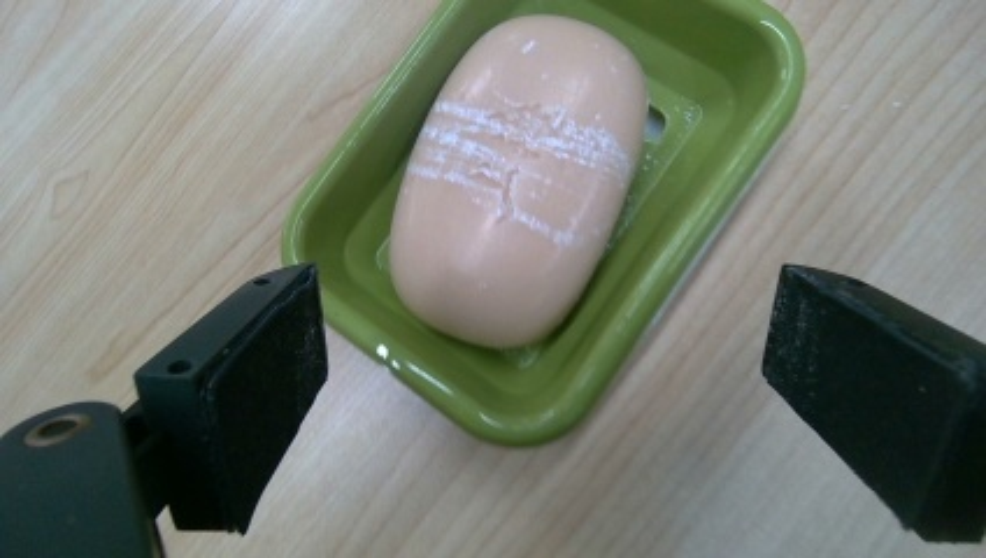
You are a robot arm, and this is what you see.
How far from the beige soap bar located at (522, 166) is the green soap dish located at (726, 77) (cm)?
roughly 6.9cm
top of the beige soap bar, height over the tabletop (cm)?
roughly 3.5cm
